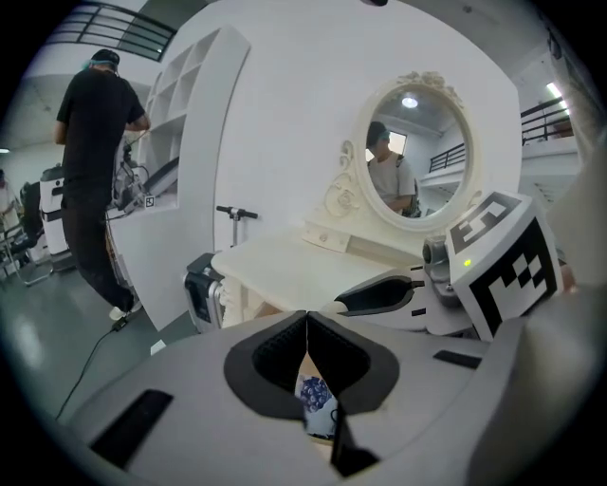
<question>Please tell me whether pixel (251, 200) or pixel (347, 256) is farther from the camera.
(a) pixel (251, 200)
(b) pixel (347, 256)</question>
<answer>a</answer>
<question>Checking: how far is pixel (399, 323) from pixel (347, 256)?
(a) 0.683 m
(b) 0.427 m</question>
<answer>b</answer>
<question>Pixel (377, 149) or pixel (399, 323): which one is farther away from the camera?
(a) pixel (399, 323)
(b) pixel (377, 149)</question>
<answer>b</answer>
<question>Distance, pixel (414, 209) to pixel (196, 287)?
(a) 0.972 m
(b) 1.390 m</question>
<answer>a</answer>
